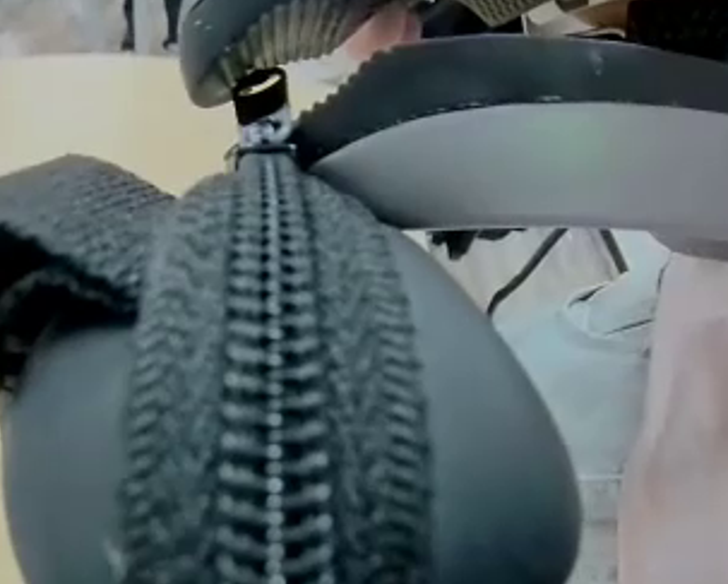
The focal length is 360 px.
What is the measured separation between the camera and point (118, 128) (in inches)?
12.14

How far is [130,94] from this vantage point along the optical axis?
1.107ft

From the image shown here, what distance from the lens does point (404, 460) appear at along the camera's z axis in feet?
0.147

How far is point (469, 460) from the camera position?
4.6cm

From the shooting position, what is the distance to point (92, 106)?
1.018ft

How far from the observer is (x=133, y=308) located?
0.049 metres
